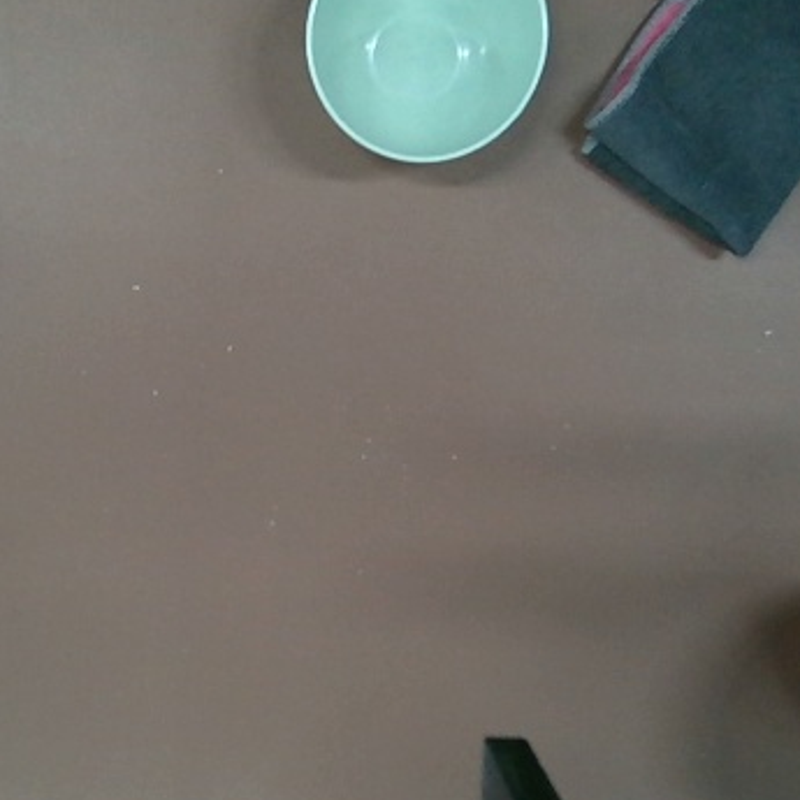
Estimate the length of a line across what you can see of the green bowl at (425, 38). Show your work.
Real size ≈ 12.1 cm
Edges: (307, 33), (546, 33)
Size in the image = 546 - 307 = 239 px
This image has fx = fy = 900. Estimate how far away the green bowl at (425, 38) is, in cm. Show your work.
Distance = focal length · real size / size in the image = 900 · 12.1 / 239 = 45.6 cm
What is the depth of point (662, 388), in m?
0.532
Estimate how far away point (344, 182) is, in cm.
51.2
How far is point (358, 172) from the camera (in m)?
0.511
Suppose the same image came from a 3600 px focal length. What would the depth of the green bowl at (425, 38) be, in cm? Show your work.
Distance = focal length · real size / size in the image = 3600 · 12.1 / 239 = 182.3 cm
